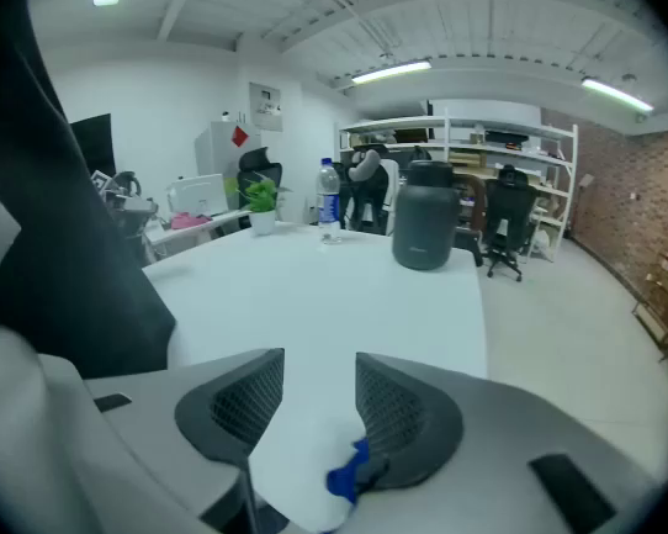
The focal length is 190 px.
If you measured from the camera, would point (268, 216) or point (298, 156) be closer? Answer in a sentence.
Of point (298, 156) and point (268, 216), the one nearer the lens is point (268, 216).
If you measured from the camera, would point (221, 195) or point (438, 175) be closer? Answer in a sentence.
Of point (438, 175) and point (221, 195), the one nearer the lens is point (438, 175).
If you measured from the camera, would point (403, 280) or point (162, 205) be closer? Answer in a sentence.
Of point (162, 205) and point (403, 280), the one nearer the lens is point (403, 280).
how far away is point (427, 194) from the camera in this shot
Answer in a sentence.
Measured from the camera, point (427, 194) is 12.7 inches away.
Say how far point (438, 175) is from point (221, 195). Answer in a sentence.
The segment joining point (438, 175) and point (221, 195) has a length of 47.7 inches.
